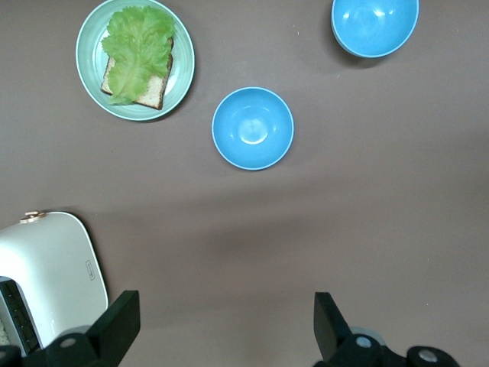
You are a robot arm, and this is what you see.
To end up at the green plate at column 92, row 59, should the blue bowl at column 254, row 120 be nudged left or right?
Left.
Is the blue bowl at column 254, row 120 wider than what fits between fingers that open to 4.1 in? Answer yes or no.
Yes.
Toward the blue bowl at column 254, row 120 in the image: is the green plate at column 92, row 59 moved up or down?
Down.
